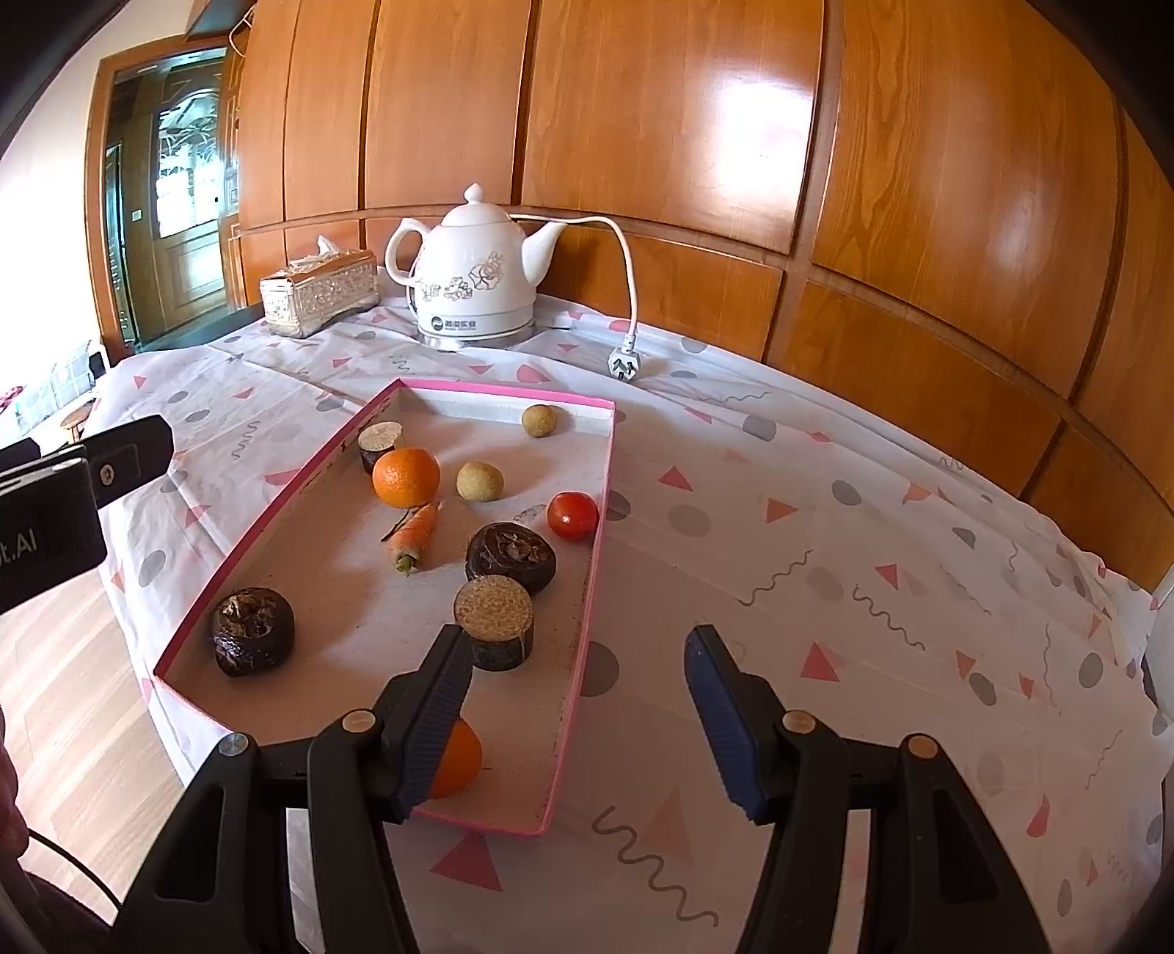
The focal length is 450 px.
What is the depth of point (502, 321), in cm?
48.5
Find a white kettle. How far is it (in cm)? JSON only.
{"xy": [474, 272], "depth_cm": 43.2}
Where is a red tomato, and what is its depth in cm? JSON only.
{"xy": [571, 516], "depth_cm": 24.7}
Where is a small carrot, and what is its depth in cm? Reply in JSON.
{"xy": [417, 538], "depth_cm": 22.5}
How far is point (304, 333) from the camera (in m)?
0.536
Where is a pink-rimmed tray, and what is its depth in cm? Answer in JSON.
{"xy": [580, 646], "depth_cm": 17.5}
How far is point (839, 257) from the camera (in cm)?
36.2
